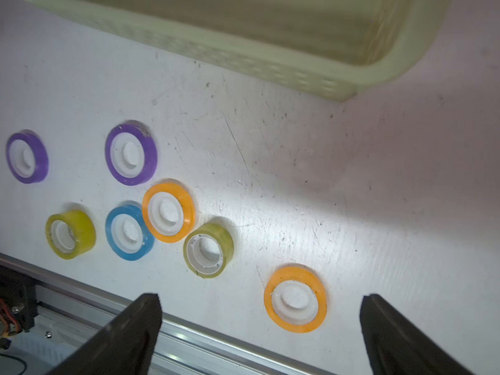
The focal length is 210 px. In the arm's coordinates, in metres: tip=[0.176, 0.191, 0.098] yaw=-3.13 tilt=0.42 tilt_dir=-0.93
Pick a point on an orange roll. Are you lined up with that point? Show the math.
Orange roll: at (295, 300)
Spot straight below the gripper: (293, 234)
Offset right in the picture ≈ 0.002 m
Offset up in the picture ≈ -0.061 m
Picture right, in the arm's axes = (cos(yaw), sin(yaw)) = (cos(-3.13), sin(-3.13)) = (-1.000, -0.012)
Picture up, in the arm's axes = (-sin(yaw), cos(yaw)) = (0.012, -1.000)
Move = offset right * picture right + offset up * picture up = 0.002 * (-1.000, -0.012) + (-0.061) * (0.012, -1.000) = (-0.003, 0.061) m
Target = tip + move = (0.176, 0.191) + (-0.003, 0.061) = (0.173, 0.252) m
Length of the move = sqrt((-0.003)^2 + 0.061^2) = 0.061 m
Lined up (within 0.02 m)? 0.061 >= 0.02, so no
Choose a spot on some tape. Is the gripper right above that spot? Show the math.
Tape: at (208, 249)
Spot straight below the gripper: (293, 234)
Offset right in the picture ≈ -0.083 m
Offset up in the picture ≈ -0.022 m
Picture right, in the arm's axes = (cos(yaw), sin(yaw)) = (cos(-3.13), sin(-3.13)) = (-1.000, -0.012)
Picture up, in the arm's axes = (-sin(yaw), cos(yaw)) = (0.012, -1.000)
Move = offset right * picture right + offset up * picture up = -0.083 * (-1.000, -0.012) + (-0.022) * (0.012, -1.000) = (0.083, 0.023) m
Target = tip + move = (0.176, 0.191) + (0.083, 0.023) = (0.259, 0.214) m
Length of the move = sqrt(0.083^2 + 0.023^2) = 0.086 m
Lined up (within 0.02 m)? 0.086 >= 0.02, so no
